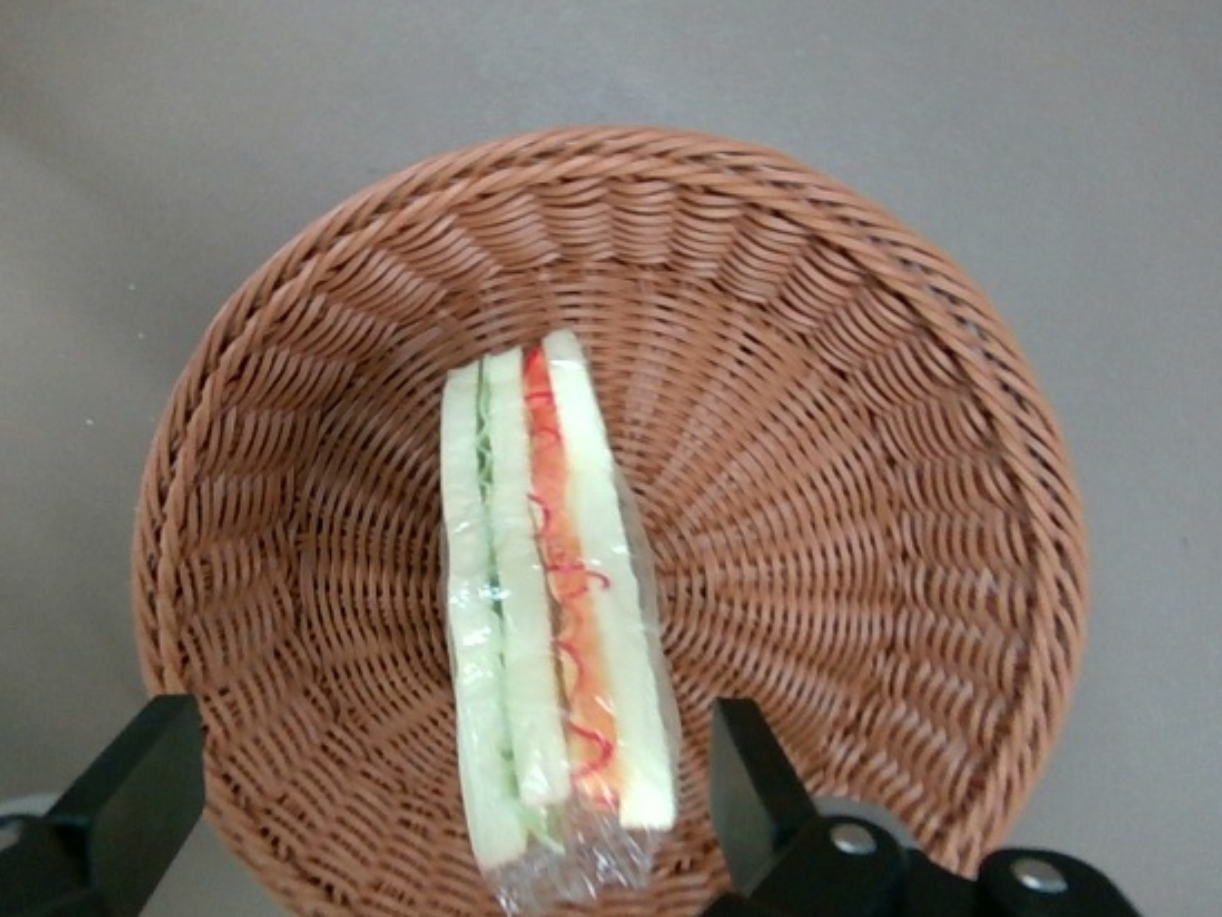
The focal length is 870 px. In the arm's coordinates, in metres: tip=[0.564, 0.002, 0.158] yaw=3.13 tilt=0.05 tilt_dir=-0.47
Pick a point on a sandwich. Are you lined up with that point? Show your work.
Sandwich: at (550, 622)
Spot straight below the gripper: (490, 595)
Gap right in the image ≈ 0.016 m
Gap up in the image ≈ -0.005 m
Image right, in the arm's axes = (cos(yaw), sin(yaw)) = (cos(3.13), sin(3.13)) = (-1.000, 0.012)
Image up, in the arm's axes = (-sin(yaw), cos(yaw)) = (-0.012, -1.000)
Move = gap right × image right + gap up × image up = 0.016 × (-1.000, 0.012) + (-0.005) × (-0.012, -1.000) = (-0.016, 0.005) m
Target = tip + move = (0.564, 0.002) + (-0.016, 0.005) = (0.548, 0.007) m
Length of the move = √((-0.016)² + 0.005²) = 0.017 m
Lined up (within 0.02 m)? 0.017 < 0.02, so yes
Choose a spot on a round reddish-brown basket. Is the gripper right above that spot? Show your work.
Round reddish-brown basket: at (855, 468)
Spot straight below the gripper: (490, 595)
Gap right in the image ≈ 0.120 m
Gap up in the image ≈ 0.019 m
Image right, in the arm's axes = (cos(yaw), sin(yaw)) = (cos(3.13), sin(3.13)) = (-1.000, 0.012)
Image up, in the arm's axes = (-sin(yaw), cos(yaw)) = (-0.012, -1.000)
Move = gap right × image right + gap up × image up = 0.120 × (-1.000, 0.012) + 0.019 × (-0.012, -1.000) = (-0.120, -0.018) m
Target = tip + move = (0.564, 0.002) + (-0.120, -0.018) = (0.444, -0.016) m
Length of the move = √((-0.120)² + (-0.018)²) = 0.121 m
Lined up (within 0.02 m)? 0.121 ≥ 0.02, so no
